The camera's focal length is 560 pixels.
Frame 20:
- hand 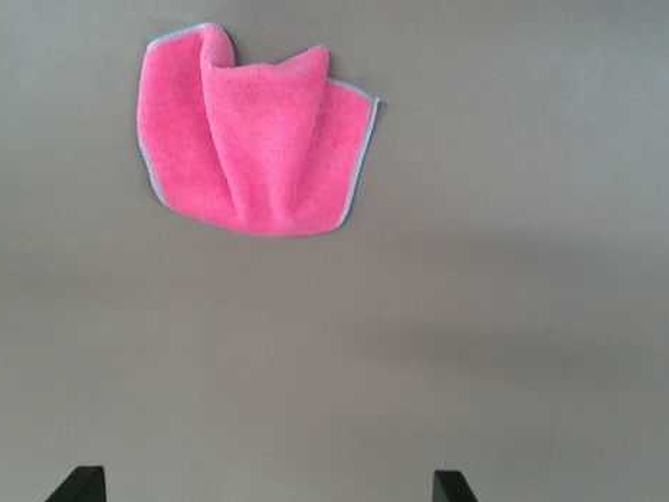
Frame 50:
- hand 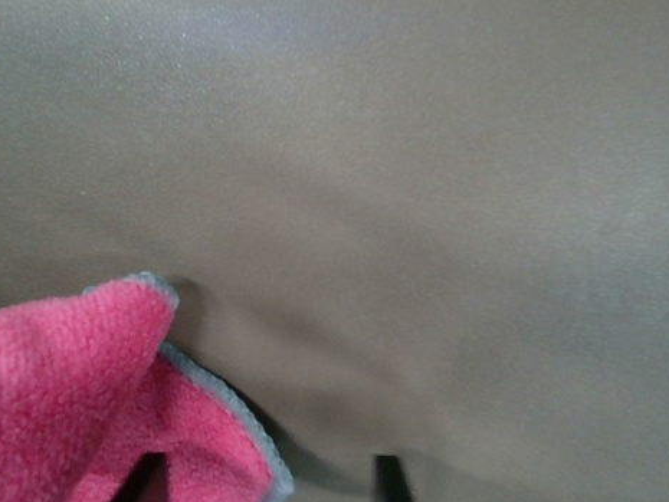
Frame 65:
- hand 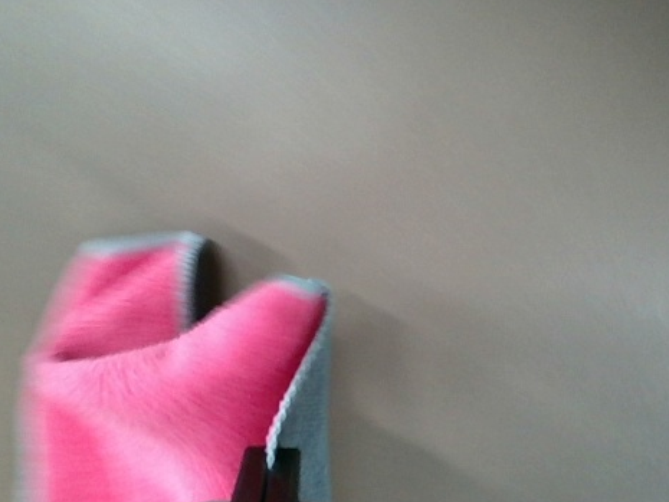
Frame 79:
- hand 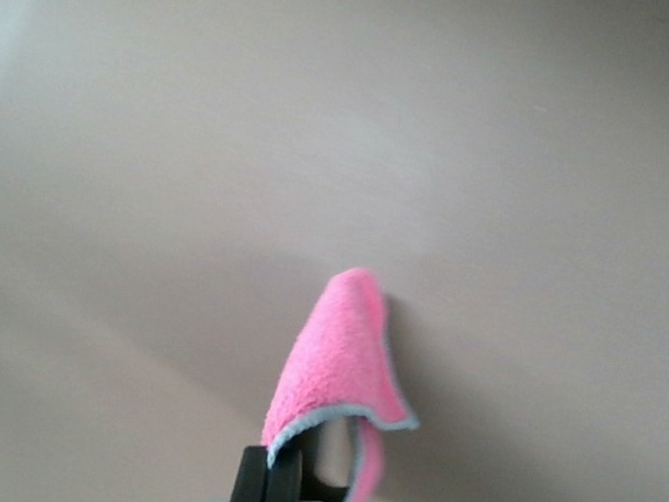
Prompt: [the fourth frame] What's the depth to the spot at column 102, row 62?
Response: 52.6 cm.

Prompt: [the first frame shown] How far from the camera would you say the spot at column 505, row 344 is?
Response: 54.9 cm.

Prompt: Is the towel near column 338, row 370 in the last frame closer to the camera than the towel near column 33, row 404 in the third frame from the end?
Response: No.

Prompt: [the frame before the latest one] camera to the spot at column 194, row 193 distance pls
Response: 22.5 cm.

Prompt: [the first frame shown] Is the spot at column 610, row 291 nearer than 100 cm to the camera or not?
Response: Yes.

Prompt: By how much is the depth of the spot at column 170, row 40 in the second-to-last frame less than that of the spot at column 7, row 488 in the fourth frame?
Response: 29.5 cm.

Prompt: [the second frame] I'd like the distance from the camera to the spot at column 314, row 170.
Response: 14.8 cm.

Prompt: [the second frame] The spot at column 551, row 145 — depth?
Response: 14.5 cm.

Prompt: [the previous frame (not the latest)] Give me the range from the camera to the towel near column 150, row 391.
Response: 18.2 cm.

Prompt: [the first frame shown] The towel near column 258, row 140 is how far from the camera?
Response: 45.9 cm.

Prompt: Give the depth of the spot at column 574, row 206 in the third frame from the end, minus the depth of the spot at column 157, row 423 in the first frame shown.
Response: -41.1 cm.

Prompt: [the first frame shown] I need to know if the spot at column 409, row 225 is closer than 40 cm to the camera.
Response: No.

